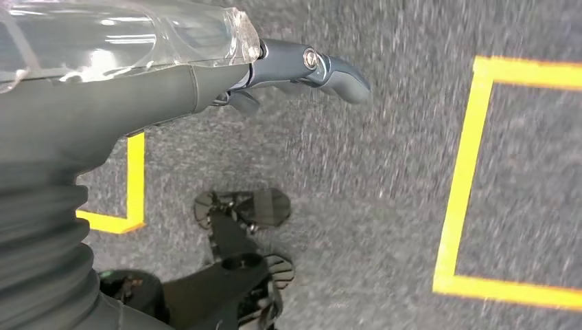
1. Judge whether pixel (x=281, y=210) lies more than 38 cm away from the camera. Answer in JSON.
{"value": true}
